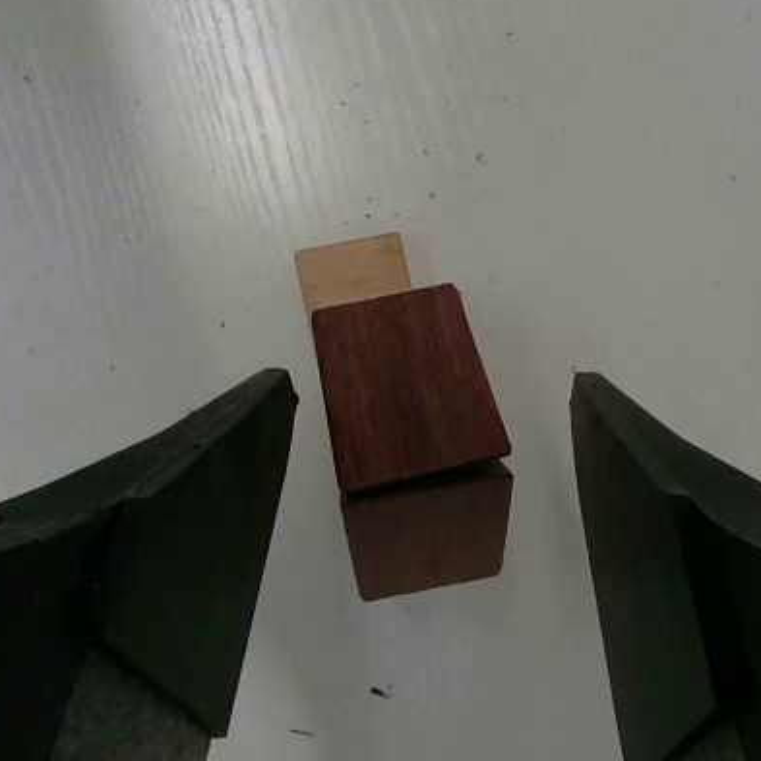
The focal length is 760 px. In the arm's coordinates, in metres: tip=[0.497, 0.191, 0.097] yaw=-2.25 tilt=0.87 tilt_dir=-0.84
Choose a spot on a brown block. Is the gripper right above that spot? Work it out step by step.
Brown block: at (405, 384)
Spot straight below the gripper: (428, 388)
Gap right in the image ≈ -0.006 m
Gap up in the image ≈ 0.003 m
Image right, in the arm's axes = (cos(yaw), sin(yaw)) = (cos(-2.25), sin(-2.25)) = (-0.628, -0.778)
Image up, in the arm's axes = (-sin(yaw), cos(yaw)) = (0.778, -0.628)
Move = gap right · image right + gap up · image up = -0.006 · (-0.628, -0.778) + 0.003 · (0.778, -0.628) = (0.006, 0.003) m
Target = tip + move = (0.497, 0.191) + (0.006, 0.003) = (0.503, 0.194) m
Distance to move = √(0.006² + 0.003²) = 0.007 m
Lined up (within 0.02 m)? 0.007 < 0.02, so yes
